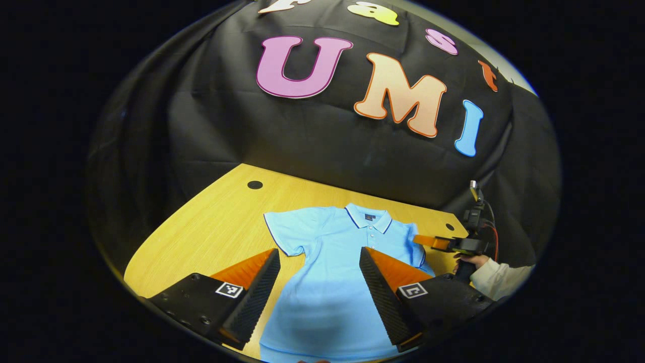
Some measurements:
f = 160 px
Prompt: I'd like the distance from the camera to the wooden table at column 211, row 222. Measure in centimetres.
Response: 32.6 cm.

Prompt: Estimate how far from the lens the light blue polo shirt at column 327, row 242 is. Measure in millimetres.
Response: 364 mm.

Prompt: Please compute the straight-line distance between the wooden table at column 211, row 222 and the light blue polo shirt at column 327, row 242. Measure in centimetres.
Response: 29.7 cm.

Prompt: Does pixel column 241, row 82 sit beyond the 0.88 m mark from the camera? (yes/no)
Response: No.

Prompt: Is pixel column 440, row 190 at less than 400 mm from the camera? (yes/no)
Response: No.

